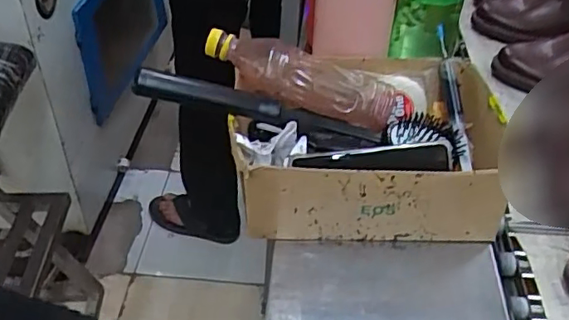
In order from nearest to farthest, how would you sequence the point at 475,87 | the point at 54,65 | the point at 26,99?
1. the point at 475,87
2. the point at 26,99
3. the point at 54,65

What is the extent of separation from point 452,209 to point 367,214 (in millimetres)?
85

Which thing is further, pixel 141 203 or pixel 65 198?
pixel 141 203

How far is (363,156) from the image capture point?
1.964 feet

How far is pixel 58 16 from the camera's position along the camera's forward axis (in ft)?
3.91

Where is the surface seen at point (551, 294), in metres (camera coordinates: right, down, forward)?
(0.275, 0.139, 0.595)

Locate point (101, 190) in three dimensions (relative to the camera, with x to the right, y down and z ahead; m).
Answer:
(-0.486, 0.080, 1.535)

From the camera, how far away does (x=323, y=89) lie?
2.073ft

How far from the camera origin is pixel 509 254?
0.64 meters

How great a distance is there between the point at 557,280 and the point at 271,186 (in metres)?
0.32

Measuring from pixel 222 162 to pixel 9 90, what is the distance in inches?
21.03

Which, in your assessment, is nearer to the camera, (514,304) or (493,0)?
(514,304)

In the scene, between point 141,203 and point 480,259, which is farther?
point 141,203

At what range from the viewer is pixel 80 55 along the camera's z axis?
1285mm

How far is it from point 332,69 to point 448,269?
246mm

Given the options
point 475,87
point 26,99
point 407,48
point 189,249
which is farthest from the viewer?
point 189,249

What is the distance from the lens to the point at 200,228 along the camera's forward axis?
1.51 m

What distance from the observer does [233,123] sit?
0.60 meters

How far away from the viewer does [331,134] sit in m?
0.62

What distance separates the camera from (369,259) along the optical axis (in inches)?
23.76

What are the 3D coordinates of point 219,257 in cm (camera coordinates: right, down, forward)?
(-16.6, 24.9, 147.3)

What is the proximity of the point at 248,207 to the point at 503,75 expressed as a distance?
51.4cm

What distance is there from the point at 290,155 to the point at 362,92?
109mm
